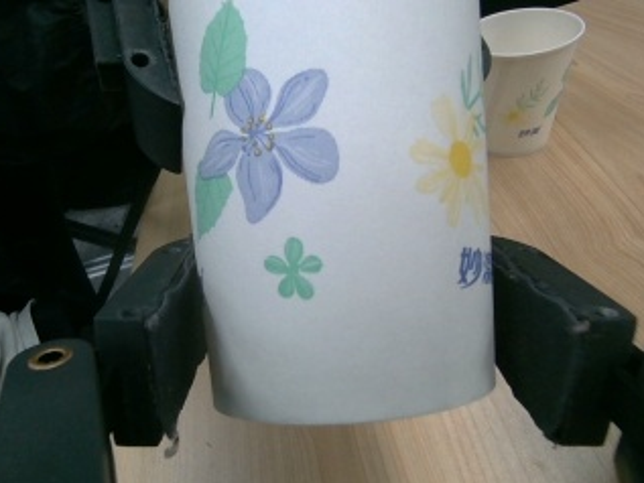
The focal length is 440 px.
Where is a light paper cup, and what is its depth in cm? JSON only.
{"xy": [334, 145], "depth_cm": 6.7}
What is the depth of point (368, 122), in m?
0.07
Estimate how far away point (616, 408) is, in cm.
6.4
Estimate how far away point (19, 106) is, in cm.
27.4
